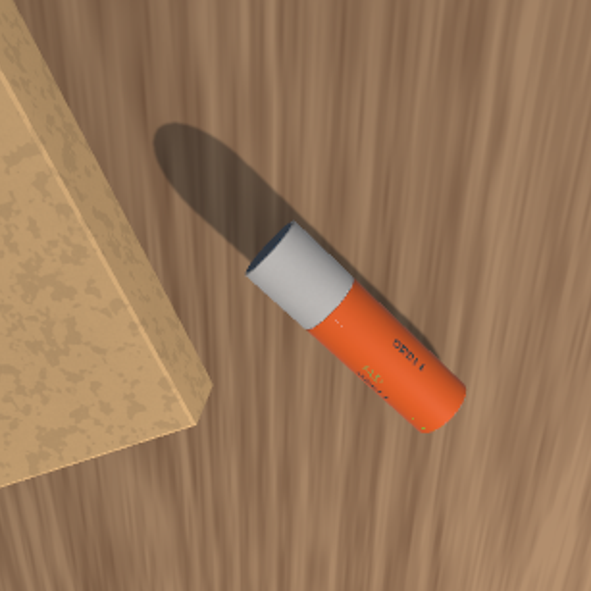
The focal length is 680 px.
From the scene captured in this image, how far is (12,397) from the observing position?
0.177m

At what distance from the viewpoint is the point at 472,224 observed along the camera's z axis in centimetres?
17.4

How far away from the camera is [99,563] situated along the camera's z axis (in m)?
0.226

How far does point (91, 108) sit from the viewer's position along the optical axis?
0.173m

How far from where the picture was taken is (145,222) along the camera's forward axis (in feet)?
0.598

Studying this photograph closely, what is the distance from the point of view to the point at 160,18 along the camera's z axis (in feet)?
0.541

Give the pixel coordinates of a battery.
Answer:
(357, 328)

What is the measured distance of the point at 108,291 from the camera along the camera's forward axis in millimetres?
164

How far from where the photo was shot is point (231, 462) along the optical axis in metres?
0.207

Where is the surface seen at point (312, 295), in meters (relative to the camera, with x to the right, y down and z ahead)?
(0.004, 0.001, 0.166)
